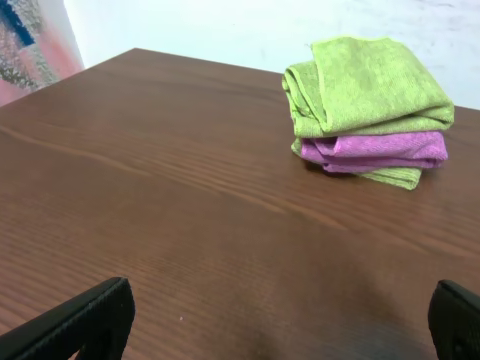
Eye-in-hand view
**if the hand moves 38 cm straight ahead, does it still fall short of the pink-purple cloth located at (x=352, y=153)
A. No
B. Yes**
A. No

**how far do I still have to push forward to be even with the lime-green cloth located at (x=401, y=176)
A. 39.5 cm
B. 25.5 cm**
B. 25.5 cm

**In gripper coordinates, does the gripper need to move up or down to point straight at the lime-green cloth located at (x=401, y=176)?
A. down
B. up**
A. down

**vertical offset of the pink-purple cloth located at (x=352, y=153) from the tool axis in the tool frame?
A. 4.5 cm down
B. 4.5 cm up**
A. 4.5 cm down

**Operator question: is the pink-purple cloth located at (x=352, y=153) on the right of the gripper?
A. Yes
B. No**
A. Yes

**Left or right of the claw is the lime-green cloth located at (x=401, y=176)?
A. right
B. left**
A. right

